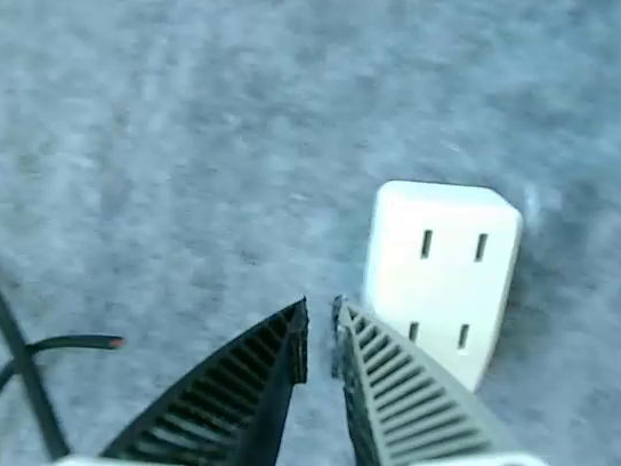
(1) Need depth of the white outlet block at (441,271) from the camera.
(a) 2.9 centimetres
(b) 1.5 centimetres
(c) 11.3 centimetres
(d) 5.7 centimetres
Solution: (c) 11.3 centimetres
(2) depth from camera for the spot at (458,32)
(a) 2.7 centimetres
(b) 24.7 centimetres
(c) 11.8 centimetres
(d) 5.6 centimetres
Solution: (c) 11.8 centimetres
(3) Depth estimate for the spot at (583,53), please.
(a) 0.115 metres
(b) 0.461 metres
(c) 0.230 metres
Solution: (a) 0.115 metres
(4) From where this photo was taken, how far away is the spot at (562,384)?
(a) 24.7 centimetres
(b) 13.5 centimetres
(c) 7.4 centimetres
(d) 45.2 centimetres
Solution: (b) 13.5 centimetres
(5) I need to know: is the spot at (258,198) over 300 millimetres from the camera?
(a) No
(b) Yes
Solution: (a) No
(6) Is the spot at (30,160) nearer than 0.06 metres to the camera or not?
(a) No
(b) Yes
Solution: (a) No
